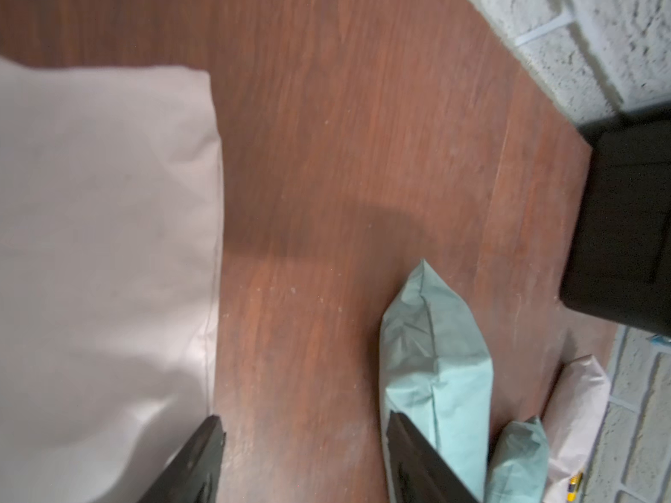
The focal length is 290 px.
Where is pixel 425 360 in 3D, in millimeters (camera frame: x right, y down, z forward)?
(43, 50, 142)

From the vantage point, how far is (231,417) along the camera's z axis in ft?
0.384

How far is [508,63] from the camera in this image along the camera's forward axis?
209 mm

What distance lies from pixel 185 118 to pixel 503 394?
345 millimetres

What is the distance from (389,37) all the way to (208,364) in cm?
15.9

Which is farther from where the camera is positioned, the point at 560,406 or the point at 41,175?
the point at 560,406

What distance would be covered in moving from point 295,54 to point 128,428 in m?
0.143

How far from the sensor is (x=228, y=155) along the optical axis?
0.102 metres

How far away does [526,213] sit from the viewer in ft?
0.869

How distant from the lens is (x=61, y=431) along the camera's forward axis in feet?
0.262

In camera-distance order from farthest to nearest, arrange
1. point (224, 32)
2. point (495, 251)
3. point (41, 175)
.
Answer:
point (495, 251) → point (224, 32) → point (41, 175)

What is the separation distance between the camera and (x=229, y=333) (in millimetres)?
111

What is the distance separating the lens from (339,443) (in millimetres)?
161

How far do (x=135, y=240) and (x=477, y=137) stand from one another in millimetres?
204

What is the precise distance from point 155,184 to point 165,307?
39 mm

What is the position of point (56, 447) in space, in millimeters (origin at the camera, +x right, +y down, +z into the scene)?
(-87, 57, 80)

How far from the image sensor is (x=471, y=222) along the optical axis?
21.2cm

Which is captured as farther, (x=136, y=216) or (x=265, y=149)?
(x=265, y=149)

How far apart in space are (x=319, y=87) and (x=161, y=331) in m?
0.109

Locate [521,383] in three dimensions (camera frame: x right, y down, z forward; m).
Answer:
(0.197, 0.133, 0.325)

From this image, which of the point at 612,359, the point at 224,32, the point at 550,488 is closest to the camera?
the point at 224,32

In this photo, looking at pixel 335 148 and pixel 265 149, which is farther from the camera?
pixel 335 148

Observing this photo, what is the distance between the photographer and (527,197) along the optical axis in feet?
0.854
